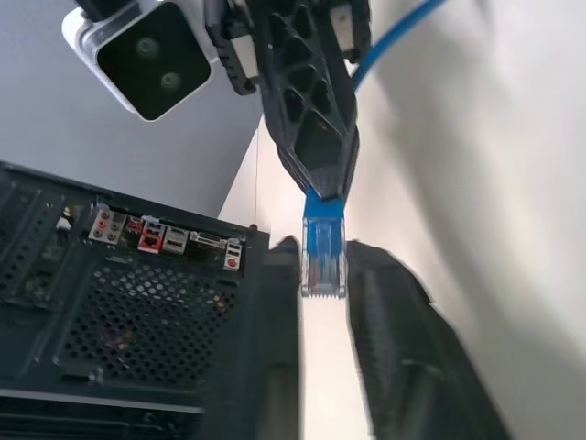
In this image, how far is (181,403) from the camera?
0.263m

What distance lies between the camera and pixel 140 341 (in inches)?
10.91

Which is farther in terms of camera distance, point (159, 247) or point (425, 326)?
point (159, 247)

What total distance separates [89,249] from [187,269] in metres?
0.083

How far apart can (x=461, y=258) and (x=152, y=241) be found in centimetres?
27.3

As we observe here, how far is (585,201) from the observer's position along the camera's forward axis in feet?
0.353

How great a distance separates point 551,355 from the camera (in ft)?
0.343

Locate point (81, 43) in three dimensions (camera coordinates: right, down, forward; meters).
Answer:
(-0.080, -0.067, 0.134)

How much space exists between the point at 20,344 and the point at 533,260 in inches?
11.89

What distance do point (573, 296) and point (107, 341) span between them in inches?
11.13

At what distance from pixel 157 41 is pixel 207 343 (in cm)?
23.3

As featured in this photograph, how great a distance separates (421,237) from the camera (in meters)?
0.167

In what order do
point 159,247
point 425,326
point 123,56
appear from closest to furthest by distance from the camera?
point 425,326
point 123,56
point 159,247

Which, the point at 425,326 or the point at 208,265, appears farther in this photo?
the point at 208,265

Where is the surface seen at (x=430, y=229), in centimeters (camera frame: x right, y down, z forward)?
(6.2, 0.4, 16.3)

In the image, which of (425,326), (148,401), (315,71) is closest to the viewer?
(425,326)

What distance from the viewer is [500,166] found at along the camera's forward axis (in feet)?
0.457

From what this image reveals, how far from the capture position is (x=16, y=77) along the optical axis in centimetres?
54.7

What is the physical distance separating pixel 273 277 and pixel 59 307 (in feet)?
0.846

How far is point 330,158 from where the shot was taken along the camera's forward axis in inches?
4.02

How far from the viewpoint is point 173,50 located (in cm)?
14.6

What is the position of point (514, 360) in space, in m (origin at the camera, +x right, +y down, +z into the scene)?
(0.071, 0.045, 0.114)

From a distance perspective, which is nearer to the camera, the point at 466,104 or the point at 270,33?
the point at 270,33
